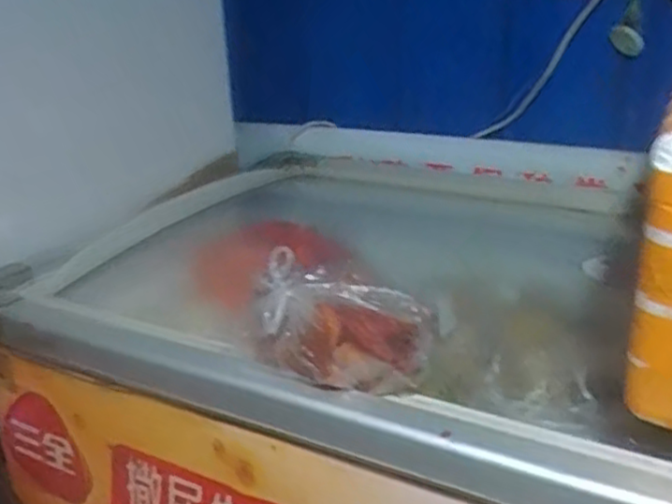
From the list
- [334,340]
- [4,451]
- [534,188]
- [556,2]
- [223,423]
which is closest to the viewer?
[334,340]

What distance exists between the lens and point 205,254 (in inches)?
44.19

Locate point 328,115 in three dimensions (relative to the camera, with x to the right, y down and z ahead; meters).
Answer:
(-0.017, -0.293, 1.515)

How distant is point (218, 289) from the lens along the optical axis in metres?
1.13

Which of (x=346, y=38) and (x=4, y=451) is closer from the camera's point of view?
(x=4, y=451)

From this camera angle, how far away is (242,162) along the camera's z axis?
1.56m

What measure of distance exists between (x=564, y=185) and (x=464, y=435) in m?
0.96

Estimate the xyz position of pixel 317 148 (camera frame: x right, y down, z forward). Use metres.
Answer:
(-0.040, -0.226, 1.537)

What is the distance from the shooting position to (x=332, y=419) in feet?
2.11

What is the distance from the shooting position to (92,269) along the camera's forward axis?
1102 millimetres

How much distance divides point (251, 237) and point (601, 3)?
0.78 m

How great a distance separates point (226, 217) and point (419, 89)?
56.0 cm

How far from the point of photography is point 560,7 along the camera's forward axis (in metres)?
1.31

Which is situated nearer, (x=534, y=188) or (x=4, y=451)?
(x=4, y=451)

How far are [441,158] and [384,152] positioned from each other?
124 mm

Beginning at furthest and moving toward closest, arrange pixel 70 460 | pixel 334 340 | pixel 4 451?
pixel 4 451 > pixel 70 460 > pixel 334 340

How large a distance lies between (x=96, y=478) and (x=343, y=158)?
861 millimetres

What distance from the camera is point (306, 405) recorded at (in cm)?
65.1

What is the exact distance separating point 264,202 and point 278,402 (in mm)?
778

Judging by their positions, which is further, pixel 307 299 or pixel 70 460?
pixel 70 460

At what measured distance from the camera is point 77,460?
0.94 meters

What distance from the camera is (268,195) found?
1417 millimetres

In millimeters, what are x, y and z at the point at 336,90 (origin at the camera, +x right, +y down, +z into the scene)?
(1, -340, 1485)
